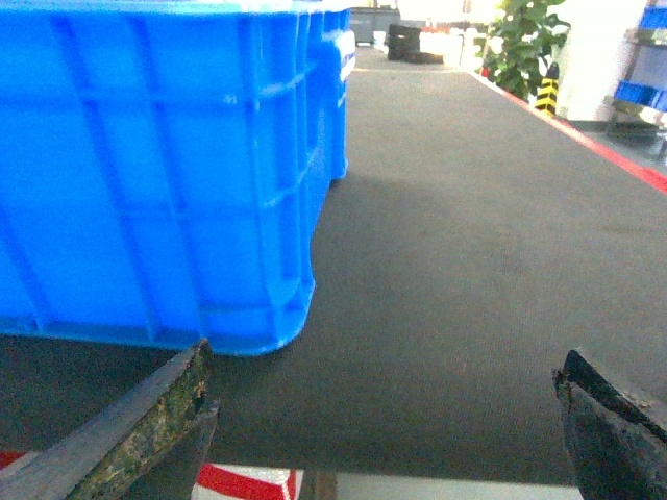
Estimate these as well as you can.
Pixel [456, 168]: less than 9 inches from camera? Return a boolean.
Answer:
False
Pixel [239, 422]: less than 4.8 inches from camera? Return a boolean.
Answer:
False
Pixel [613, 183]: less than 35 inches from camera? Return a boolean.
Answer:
True
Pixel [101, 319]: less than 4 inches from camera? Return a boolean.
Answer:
False
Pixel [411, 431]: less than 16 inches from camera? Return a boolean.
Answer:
True
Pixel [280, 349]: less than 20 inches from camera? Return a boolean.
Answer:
True
